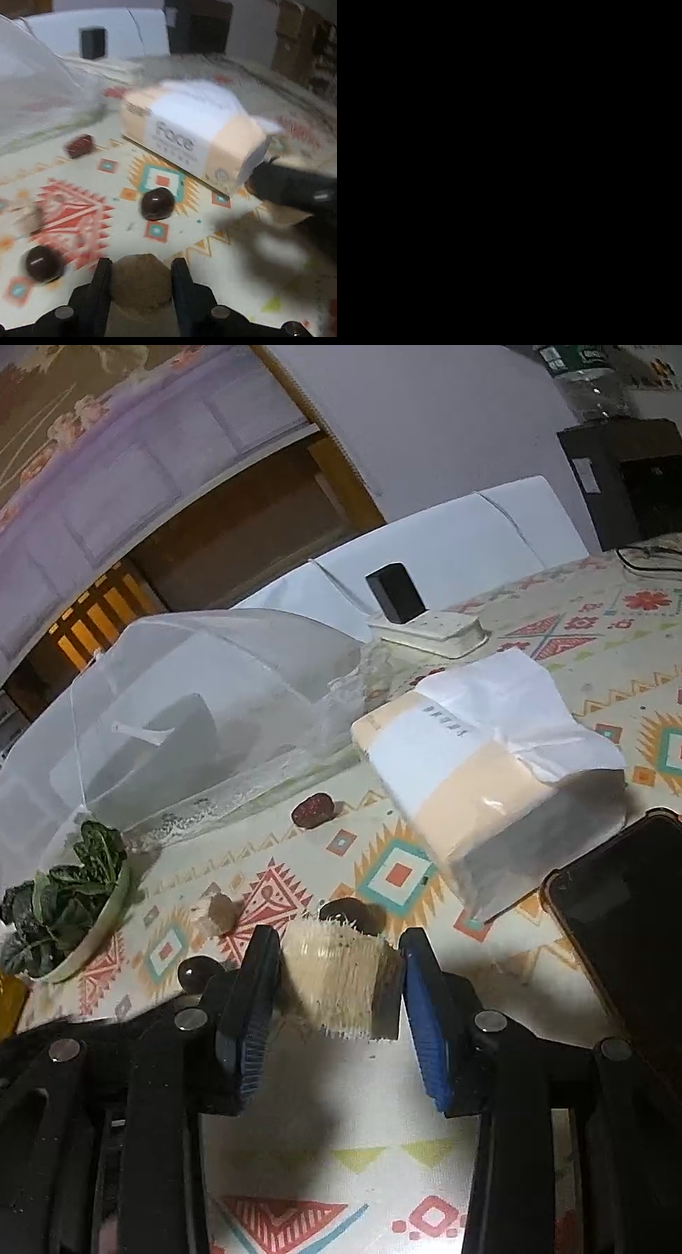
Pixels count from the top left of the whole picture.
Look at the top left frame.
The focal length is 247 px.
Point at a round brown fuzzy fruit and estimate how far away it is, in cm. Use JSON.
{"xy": [140, 286], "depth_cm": 10.4}
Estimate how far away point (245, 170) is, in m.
0.20
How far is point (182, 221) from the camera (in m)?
0.20
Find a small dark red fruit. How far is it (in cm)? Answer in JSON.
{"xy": [79, 145], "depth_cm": 23.8}
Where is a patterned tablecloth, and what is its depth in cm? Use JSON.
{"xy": [73, 210], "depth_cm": 20.1}
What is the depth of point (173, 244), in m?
0.18
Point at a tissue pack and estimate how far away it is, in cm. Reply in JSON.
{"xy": [194, 134], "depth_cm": 20.0}
